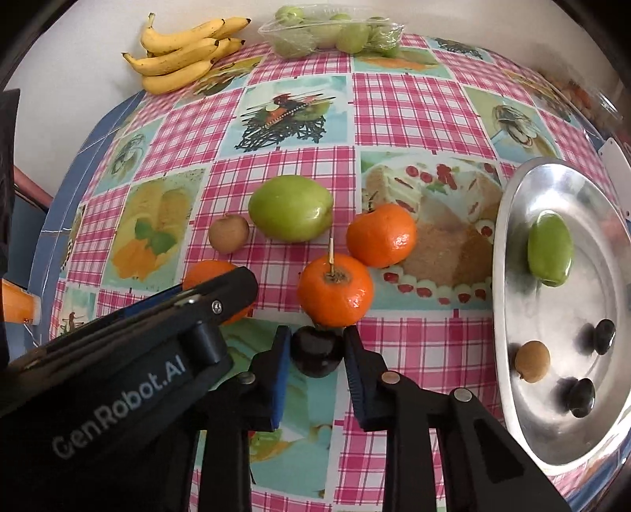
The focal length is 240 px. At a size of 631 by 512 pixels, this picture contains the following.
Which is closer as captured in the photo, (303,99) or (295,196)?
(295,196)

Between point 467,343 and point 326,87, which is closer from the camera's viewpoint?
point 467,343

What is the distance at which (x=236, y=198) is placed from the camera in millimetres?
169

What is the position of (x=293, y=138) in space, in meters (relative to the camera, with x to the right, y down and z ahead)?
(-0.017, -0.108, 0.177)

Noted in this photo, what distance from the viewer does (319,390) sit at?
122 mm

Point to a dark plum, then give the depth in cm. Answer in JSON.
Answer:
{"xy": [315, 351], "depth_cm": 10.9}

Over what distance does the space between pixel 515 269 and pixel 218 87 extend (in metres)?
0.374

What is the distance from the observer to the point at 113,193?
0.214 metres

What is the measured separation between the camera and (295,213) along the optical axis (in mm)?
122

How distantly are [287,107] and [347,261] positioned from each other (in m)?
0.178

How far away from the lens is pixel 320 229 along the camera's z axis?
0.426 ft

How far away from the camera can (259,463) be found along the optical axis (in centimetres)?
11.2

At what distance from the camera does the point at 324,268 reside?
0.363 ft

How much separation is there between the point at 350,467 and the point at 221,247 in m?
0.154

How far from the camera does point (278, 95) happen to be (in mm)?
201

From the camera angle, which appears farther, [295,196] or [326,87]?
[326,87]

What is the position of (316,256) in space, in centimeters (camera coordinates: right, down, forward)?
(0.1, -0.9, 14.5)

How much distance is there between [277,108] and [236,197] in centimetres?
10.9
